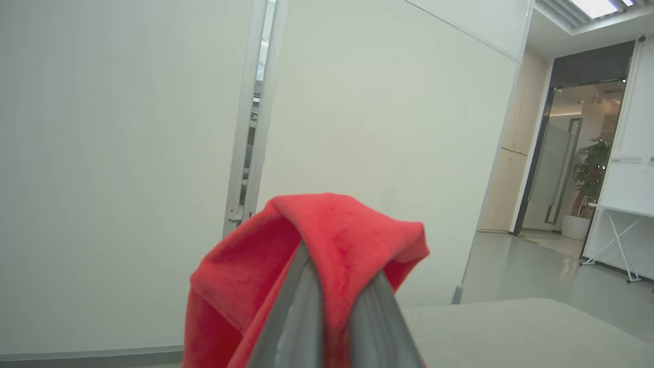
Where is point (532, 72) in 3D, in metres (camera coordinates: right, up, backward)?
(2.844, 1.535, -3.355)

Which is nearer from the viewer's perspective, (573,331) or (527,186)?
(573,331)

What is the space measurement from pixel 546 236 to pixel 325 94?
467.7 cm

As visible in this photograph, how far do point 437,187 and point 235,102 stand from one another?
30.42 inches

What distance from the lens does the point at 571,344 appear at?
54.8cm

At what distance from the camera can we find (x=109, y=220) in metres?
0.606

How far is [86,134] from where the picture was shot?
560 millimetres

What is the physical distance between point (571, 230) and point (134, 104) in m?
5.276

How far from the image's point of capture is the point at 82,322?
61.7 cm

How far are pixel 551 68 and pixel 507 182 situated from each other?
179.0cm

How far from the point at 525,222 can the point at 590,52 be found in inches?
95.49

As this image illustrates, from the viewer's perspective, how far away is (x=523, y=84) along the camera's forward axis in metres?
3.335

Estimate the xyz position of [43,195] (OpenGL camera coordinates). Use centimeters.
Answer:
(-65.3, -2.8, -54.8)

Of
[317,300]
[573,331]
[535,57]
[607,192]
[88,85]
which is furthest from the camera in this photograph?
[535,57]

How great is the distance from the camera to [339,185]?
815 mm

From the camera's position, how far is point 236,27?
634 millimetres

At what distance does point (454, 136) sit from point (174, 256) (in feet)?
3.348

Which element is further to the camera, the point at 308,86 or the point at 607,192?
the point at 607,192

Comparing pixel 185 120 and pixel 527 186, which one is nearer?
pixel 185 120

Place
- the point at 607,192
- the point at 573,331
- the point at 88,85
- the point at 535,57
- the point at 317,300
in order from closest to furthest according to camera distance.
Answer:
the point at 317,300, the point at 88,85, the point at 573,331, the point at 607,192, the point at 535,57

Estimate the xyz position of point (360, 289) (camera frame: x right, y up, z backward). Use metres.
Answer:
(0.009, -0.027, -0.065)

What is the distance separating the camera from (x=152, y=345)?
0.691m

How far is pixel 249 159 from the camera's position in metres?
0.708
